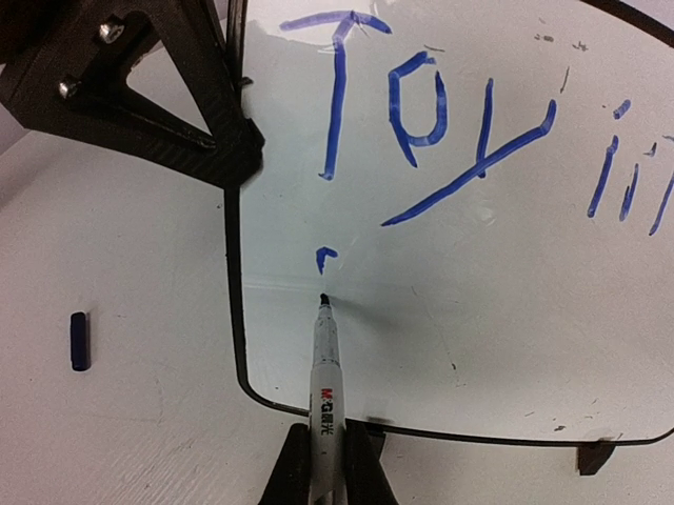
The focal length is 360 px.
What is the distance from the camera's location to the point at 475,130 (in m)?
0.103

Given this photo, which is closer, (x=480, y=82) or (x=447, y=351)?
(x=480, y=82)

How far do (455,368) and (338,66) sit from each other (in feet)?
0.448

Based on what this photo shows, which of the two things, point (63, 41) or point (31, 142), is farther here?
point (31, 142)

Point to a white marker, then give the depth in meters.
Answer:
[324,389], 0.101 meters

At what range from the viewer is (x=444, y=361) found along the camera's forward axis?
15.6 centimetres

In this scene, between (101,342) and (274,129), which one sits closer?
(274,129)

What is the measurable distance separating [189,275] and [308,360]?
0.135 metres

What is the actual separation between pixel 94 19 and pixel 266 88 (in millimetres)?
59

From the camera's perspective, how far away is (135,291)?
249mm

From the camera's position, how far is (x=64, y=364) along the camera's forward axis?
0.211 meters

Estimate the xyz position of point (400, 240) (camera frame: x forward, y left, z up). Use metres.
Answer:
(0.128, -0.025, 0.005)

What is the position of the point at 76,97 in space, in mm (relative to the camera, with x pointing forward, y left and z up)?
(86, 79, 49)

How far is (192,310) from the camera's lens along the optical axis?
243 millimetres

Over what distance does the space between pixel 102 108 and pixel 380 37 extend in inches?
3.58

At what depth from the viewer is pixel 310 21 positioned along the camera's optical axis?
0.094 meters

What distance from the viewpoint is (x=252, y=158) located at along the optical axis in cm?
11.7

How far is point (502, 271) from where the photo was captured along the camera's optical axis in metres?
0.127
